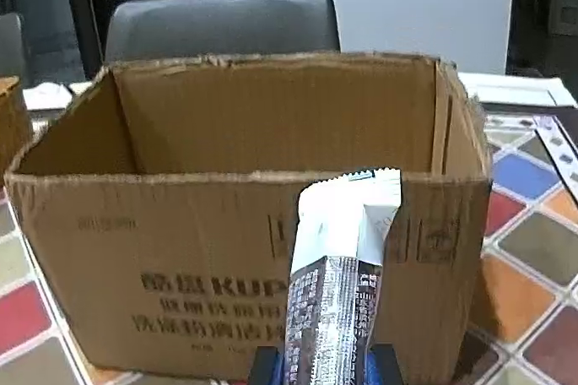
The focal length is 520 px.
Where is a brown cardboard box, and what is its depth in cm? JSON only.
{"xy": [153, 200], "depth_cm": 21.6}
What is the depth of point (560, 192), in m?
0.448
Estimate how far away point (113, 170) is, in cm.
34.3
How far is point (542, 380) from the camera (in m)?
0.291
